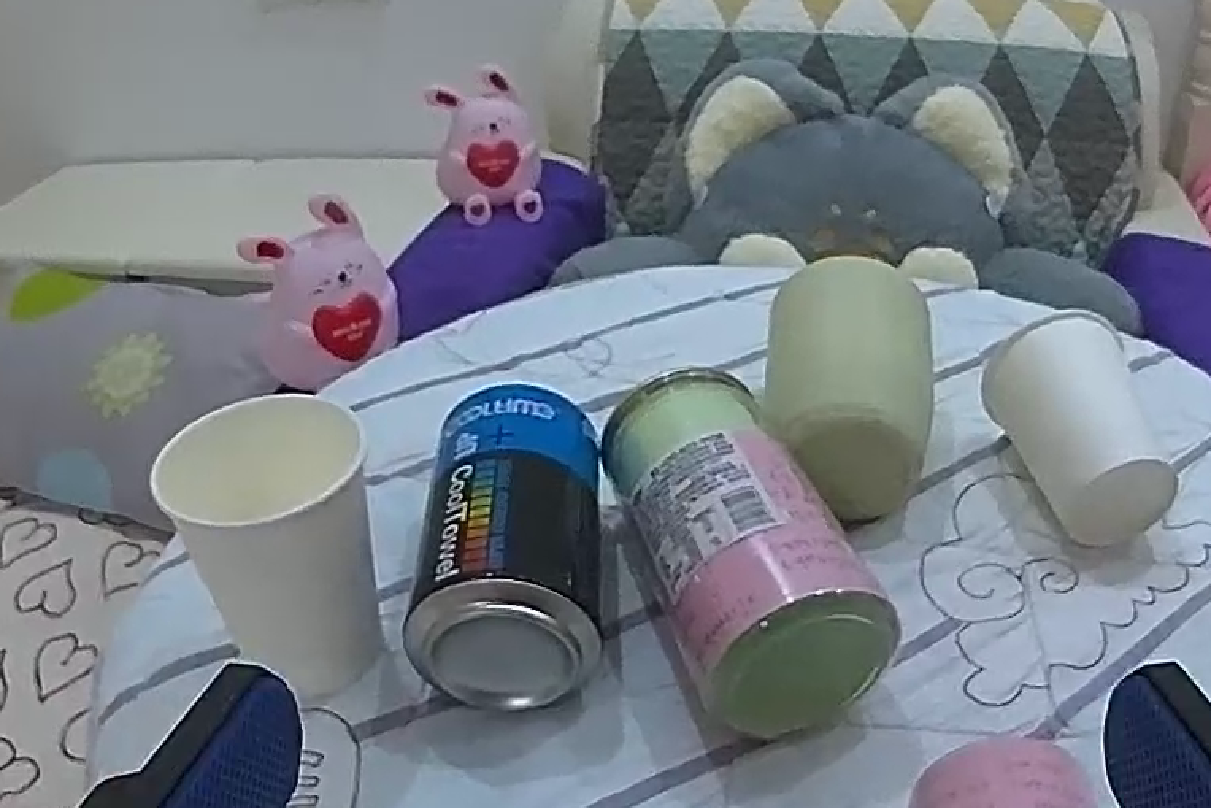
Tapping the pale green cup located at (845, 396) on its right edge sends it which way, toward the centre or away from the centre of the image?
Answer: Toward the centre.
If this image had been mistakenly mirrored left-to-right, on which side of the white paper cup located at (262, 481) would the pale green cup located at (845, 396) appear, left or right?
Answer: Left.
